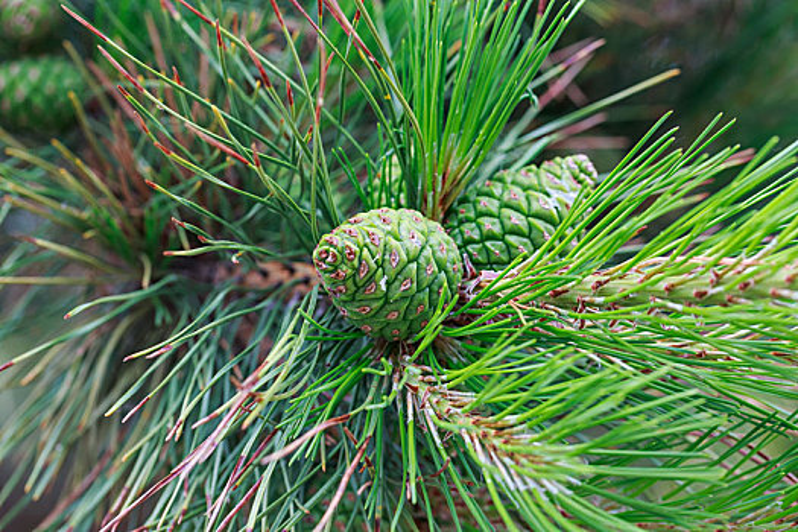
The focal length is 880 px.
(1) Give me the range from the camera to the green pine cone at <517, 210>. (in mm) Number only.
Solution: 325
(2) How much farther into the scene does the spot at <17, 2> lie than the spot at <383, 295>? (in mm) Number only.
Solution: 148
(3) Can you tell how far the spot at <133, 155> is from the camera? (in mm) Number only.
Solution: 419
